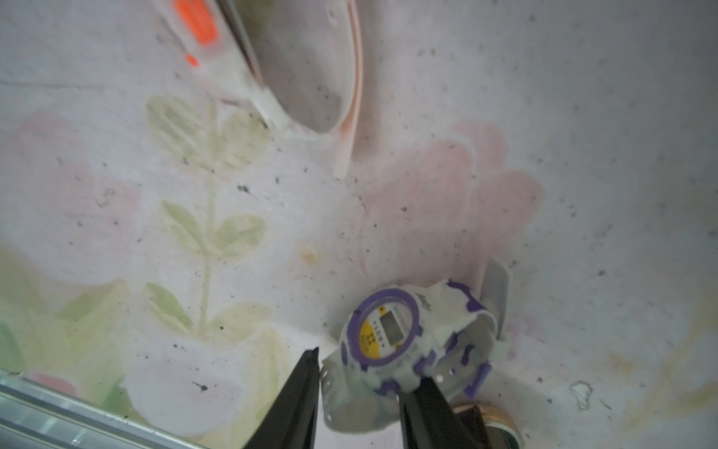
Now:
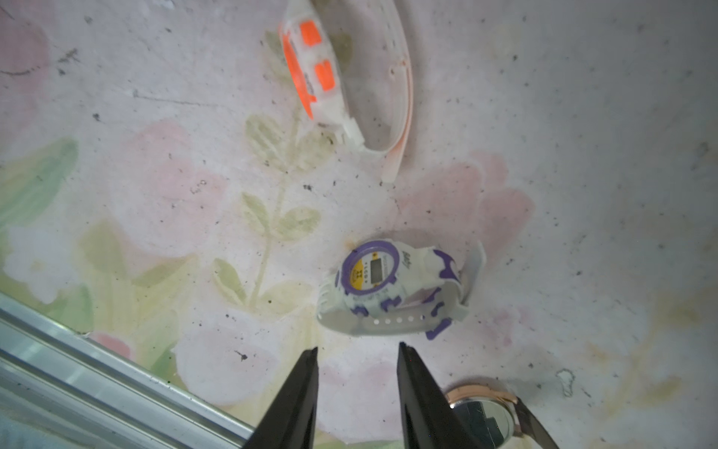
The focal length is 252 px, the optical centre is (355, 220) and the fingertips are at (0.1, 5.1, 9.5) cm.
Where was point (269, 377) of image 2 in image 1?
[236, 407]
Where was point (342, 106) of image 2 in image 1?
[243, 69]
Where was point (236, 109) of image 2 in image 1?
[130, 89]
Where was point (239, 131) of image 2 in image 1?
[141, 120]
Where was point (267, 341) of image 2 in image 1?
[227, 370]
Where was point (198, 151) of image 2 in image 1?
[94, 151]
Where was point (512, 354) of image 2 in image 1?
[517, 369]
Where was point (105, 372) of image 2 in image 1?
[54, 411]
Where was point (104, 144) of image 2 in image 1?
out of view
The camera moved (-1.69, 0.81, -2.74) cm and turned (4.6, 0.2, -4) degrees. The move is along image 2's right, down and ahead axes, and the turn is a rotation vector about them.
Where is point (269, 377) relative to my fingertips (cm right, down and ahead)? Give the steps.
In image 1: (236, 407)
Lens distortion: small
With the camera's turn undone = (236, 407) rotated by (-4.6, -0.2, 4) degrees = (213, 431)
Disparity in x = 213 - 269 = -56 px
Pixels from centre = 213 - 355 = -142 px
Depth = (focal length * move right - pixels from centre * move ahead) / disparity = (252 * (-1.69) - (-142) * (-2.74)) / (-56) = (-425.88 - 389.08) / (-56) = -814.96 / (-56) = 14.6 cm
Right of the camera ≈ -5.0 cm
Down from the camera ≈ 8.5 cm
Offset = (right, down, depth) - fingertips = (-5.0, 8.5, 14.6) - (0.1, 5.1, 9.5) = (-5.1, 3.4, 5.1) cm
Would closing now pinch that exact spot? no
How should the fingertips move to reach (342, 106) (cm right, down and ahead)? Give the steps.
In image 1: (243, 69)
Lens distortion: small
With the camera's turn undone = (243, 69) rotated by (-4.6, -0.2, 4) degrees = (257, 88)
Disparity in x = 257 - 342 = -85 px
Pixels from centre = 257 - 355 = -98 px
Depth = (focal length * move right - pixels from centre * move ahead) / disparity = (252 * (-1.69) - (-98) * (-2.74)) / (-85) = (-425.88 - 268.52) / (-85) = -694.4 / (-85) = 8.2 cm
Right of the camera ≈ -0.4 cm
Down from the camera ≈ -3.4 cm
Offset = (right, down, depth) - fingertips = (-0.4, -3.4, 8.2) - (0.1, 5.1, 9.5) = (-0.5, -8.5, -1.3) cm
Would closing now pinch that exact spot? no
